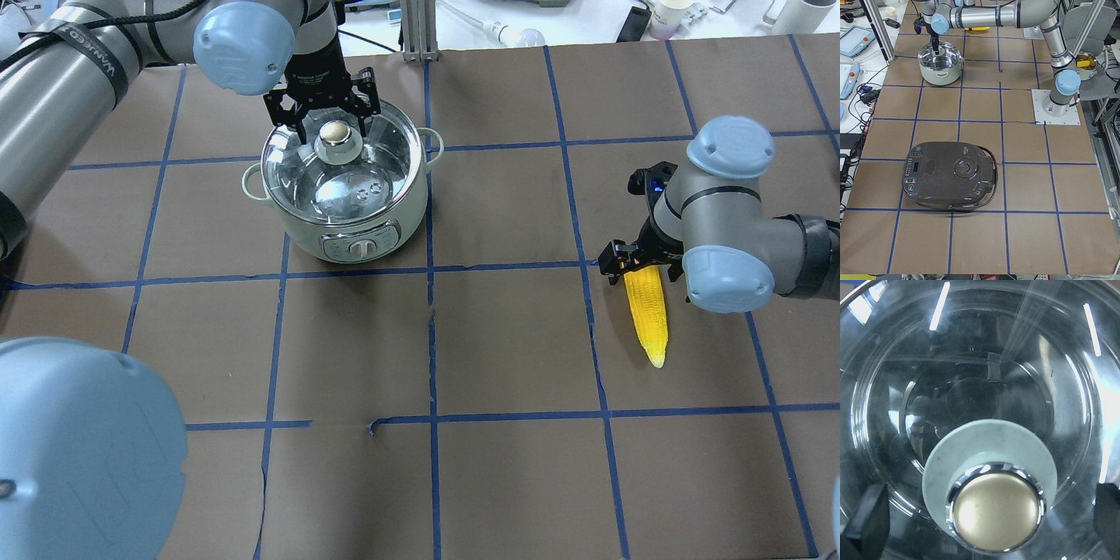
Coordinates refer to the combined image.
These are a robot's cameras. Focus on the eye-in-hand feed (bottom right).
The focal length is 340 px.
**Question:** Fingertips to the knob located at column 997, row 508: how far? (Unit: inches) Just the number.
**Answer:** 0.6

